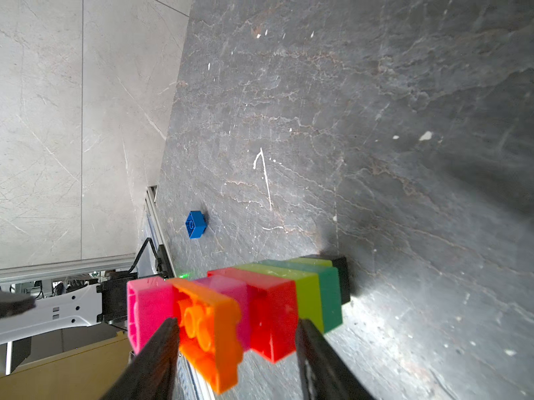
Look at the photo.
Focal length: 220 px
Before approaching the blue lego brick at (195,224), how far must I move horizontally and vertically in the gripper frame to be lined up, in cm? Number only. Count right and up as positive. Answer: [-7.6, -10.6]
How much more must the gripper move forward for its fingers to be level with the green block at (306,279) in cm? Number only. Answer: 3.5
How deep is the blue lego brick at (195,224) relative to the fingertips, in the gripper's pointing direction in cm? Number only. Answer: 24.5
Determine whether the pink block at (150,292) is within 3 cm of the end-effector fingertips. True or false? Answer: false
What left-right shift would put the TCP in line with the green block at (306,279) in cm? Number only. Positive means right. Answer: 3.7
